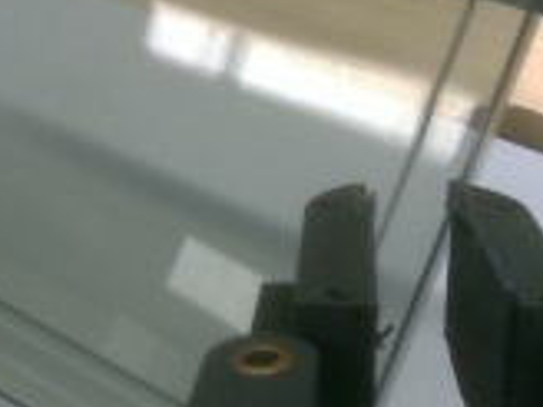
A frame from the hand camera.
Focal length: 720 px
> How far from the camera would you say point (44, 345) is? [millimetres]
214 millimetres
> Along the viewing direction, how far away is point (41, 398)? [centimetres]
19.8 centimetres
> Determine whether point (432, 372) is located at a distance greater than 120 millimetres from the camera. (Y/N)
Y
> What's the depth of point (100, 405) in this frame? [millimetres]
197 millimetres
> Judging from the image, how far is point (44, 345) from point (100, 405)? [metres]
0.029 metres
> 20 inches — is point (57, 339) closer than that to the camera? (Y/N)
Y
